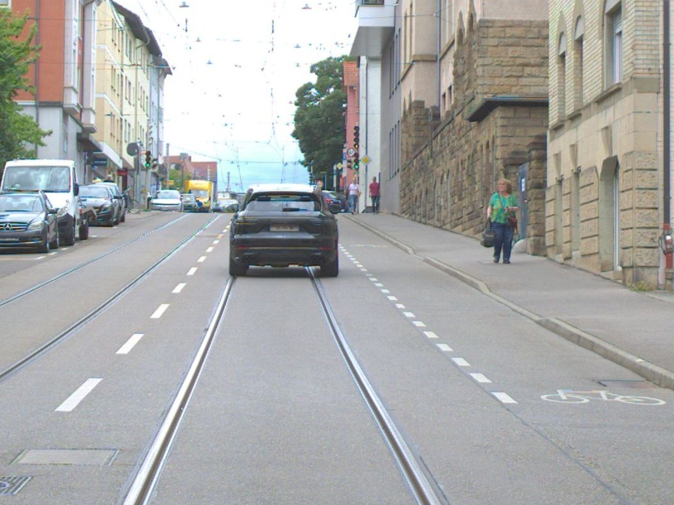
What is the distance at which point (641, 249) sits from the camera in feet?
126

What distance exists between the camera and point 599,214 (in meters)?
40.3

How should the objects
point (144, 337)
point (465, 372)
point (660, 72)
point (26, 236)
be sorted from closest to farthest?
point (465, 372) < point (144, 337) < point (660, 72) < point (26, 236)

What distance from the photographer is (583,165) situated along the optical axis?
142 ft

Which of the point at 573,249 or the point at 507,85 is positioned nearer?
the point at 573,249

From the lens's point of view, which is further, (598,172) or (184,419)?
(598,172)

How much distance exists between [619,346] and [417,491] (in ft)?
38.8

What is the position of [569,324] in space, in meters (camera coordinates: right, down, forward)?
(2.85, 0.87, 26.73)

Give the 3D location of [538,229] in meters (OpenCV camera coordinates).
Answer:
(4.85, -0.55, 52.63)

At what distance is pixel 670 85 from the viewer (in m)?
34.8

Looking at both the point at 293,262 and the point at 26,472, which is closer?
the point at 26,472

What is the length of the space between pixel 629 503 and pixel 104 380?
26.3 ft

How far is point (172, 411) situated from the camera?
15.7 metres

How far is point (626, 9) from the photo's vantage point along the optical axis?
37716 millimetres

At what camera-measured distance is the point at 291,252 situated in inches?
1519

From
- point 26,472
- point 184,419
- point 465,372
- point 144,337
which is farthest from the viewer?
point 144,337

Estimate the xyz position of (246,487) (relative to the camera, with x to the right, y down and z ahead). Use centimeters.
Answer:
(-47, 123, 1147)

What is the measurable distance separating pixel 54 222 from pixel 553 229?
11744mm

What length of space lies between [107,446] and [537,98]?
42414 millimetres

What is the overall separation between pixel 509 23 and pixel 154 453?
48440 mm

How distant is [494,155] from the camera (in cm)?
6170

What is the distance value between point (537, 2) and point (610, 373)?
40.9 meters

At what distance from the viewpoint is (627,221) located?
126ft
